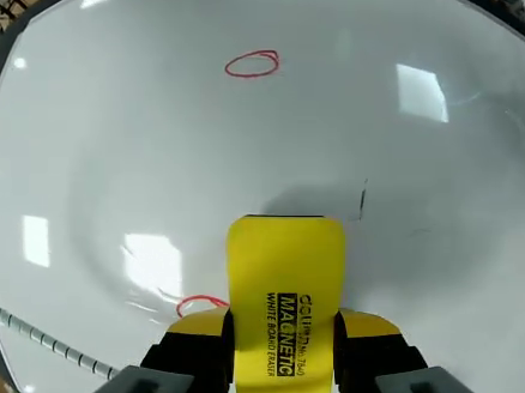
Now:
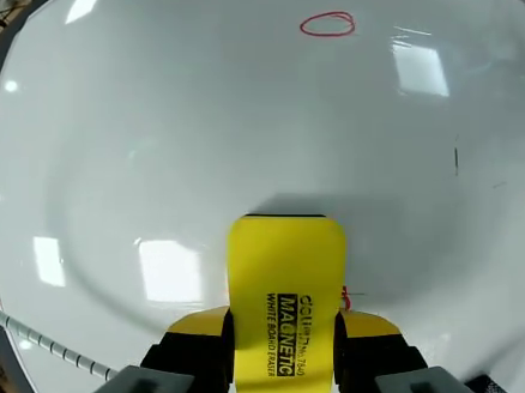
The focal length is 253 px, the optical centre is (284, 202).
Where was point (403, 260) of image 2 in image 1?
hidden
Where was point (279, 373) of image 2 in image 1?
moved
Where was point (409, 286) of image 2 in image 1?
hidden
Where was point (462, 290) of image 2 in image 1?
hidden
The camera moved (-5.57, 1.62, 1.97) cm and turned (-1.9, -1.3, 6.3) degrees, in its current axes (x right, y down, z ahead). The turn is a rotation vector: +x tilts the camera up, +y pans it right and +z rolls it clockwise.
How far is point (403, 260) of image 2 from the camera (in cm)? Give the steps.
In image 1: hidden, so can't triangulate
Depth by eye ~ 12.7 cm
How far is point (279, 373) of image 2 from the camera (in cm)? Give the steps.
In image 1: it moved, so can't triangulate
Depth by eye ~ 9.0 cm
